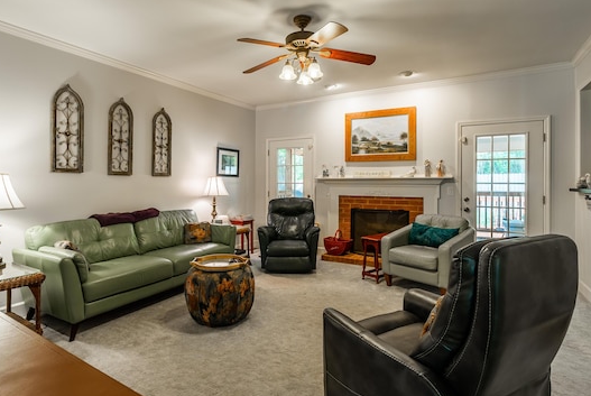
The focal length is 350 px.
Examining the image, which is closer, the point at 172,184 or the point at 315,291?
the point at 315,291

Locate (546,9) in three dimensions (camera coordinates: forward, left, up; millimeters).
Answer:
(2931, -2057, 1550)

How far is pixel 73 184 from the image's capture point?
11.9 feet

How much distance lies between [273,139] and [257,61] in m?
2.34

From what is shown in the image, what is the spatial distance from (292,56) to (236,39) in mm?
625

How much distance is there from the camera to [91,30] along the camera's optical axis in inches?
124

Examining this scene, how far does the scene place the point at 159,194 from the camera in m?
4.64

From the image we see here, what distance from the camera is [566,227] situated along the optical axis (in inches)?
174

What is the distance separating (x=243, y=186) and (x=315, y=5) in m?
3.86

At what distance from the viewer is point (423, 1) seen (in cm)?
273

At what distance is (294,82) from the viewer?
15.9ft

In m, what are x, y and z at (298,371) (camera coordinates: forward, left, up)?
(2.34, -0.02, -1.12)

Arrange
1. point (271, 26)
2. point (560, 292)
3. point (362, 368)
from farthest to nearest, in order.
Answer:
point (271, 26) > point (362, 368) > point (560, 292)

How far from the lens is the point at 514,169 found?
462 centimetres

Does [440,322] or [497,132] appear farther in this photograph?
[497,132]

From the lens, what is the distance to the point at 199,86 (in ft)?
16.7

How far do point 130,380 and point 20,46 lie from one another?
10.2 ft

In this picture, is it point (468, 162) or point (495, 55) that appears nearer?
point (495, 55)

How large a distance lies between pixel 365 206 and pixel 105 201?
3.63m

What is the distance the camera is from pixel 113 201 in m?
4.07

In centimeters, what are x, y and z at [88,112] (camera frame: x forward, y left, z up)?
(373, 227, 94)

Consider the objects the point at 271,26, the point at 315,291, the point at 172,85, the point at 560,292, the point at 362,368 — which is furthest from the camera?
the point at 172,85

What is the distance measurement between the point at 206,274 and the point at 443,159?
3693 mm
